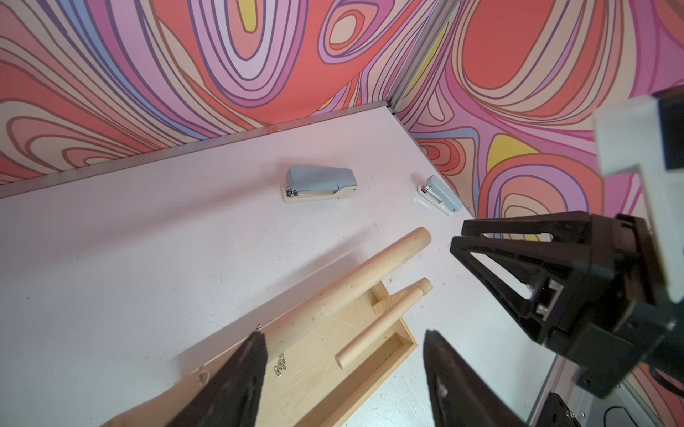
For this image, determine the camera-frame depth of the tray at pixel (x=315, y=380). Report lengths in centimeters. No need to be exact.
Around 35 centimeters

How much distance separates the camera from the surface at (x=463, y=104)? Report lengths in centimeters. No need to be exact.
Around 62 centimeters

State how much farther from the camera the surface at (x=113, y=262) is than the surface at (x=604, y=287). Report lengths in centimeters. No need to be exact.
Around 20 centimeters

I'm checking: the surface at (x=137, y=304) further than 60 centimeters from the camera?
Nope

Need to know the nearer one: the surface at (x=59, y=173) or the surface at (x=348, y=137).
The surface at (x=59, y=173)

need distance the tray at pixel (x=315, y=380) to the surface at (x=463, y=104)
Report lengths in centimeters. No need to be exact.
Around 66 centimeters

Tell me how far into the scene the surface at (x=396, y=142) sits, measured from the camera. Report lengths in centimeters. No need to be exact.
Around 65 centimeters

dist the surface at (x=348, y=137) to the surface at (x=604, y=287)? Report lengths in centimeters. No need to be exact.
Around 53 centimeters

